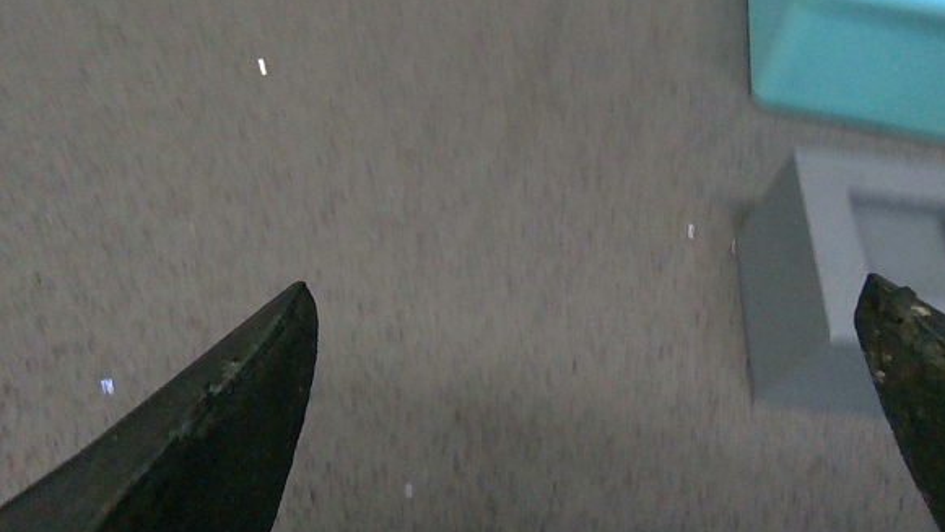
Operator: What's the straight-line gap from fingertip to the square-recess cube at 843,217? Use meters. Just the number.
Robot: 0.207
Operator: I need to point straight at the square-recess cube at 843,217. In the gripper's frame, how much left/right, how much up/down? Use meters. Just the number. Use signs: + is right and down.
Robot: 0.124, 0.079
